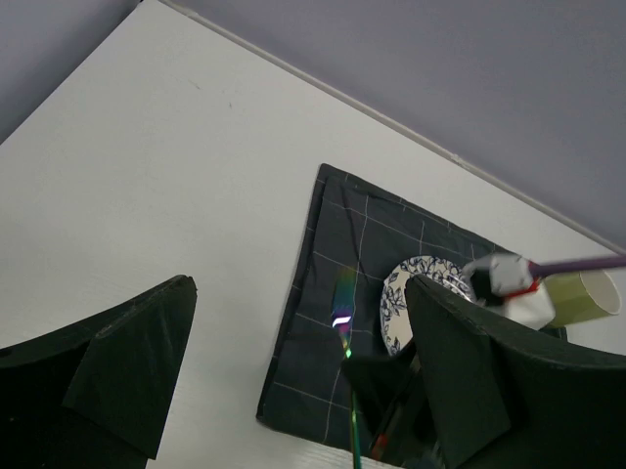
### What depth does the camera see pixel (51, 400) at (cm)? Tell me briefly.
The distance from the camera to pixel (51, 400) is 7 cm.

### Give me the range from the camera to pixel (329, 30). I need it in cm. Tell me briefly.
Looking through the camera, pixel (329, 30) is about 60 cm away.

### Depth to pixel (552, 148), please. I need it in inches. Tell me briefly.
The distance between the lens and pixel (552, 148) is 27 in.

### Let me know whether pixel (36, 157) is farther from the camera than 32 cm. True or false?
true

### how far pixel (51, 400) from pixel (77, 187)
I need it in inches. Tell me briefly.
The 3D distance between pixel (51, 400) and pixel (77, 187) comes to 16 in.

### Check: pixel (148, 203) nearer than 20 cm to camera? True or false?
false

